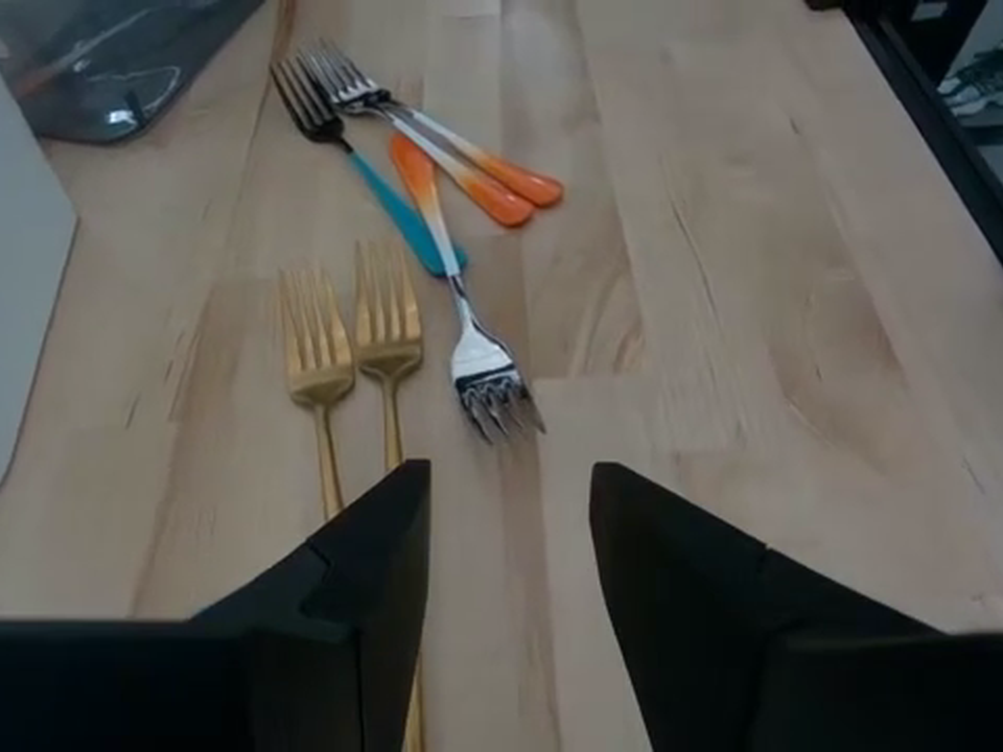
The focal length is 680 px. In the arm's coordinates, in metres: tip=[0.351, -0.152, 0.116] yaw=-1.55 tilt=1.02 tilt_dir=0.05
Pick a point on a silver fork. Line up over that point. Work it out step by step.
Silver fork: pixel (496, 387)
Where the gripper would land: (516, 690)
Offset right in the picture ~ -0.002 m
Offset up in the picture ~ 0.106 m
Picture right, in the arm's axes = (cos(yaw), sin(yaw)) = (cos(-1.55), sin(-1.55)) = (0.021, -1.000)
Picture up, in the arm's axes = (-sin(yaw), cos(yaw)) = (1.000, 0.021)
Move = offset right * picture right + offset up * picture up = -0.002 * (0.021, -1.000) + 0.106 * (1.000, 0.021) = (0.106, 0.004) m
Goal = tip + move = (0.351, -0.152) + (0.106, 0.004) = (0.457, -0.148) m
Length of the move = sqrt(0.106**2 + 0.004**2) = 0.106 m
Lined up before the move (within 0.02 m)? 0.106 >= 0.02, so no
